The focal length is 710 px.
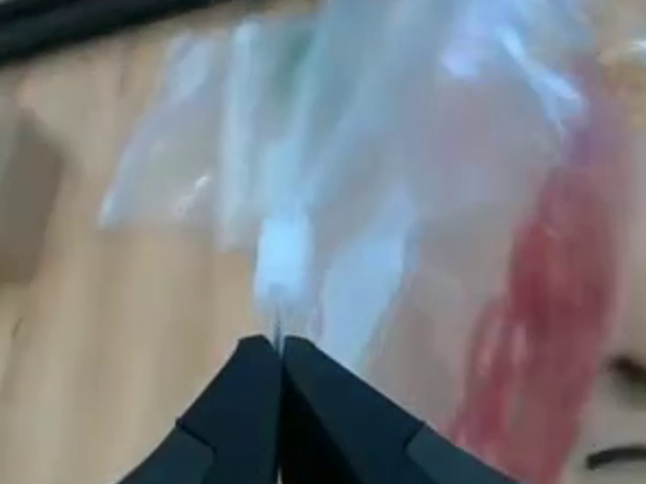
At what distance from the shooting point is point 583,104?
380 mm

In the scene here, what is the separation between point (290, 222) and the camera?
0.380 m

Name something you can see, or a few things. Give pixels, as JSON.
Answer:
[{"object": "clear bag", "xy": [430, 136]}]

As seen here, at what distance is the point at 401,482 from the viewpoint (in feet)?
0.210

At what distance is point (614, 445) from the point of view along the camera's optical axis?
0.292 m

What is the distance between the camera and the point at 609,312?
0.321 metres

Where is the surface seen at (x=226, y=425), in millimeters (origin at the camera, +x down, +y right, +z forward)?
(19, -10, 73)

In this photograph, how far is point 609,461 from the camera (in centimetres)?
28.9

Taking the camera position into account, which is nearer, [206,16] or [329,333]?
[329,333]

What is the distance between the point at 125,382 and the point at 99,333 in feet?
0.124

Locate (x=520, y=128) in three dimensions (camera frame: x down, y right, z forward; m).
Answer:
(-0.058, 0.098, 0.379)

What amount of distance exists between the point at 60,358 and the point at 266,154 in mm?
163

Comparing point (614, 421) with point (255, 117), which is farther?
point (255, 117)

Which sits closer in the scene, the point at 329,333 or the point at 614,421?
the point at 614,421

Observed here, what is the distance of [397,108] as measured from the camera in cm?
40.0

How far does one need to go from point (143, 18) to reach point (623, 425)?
1.378 feet

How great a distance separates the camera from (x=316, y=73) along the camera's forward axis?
426 mm
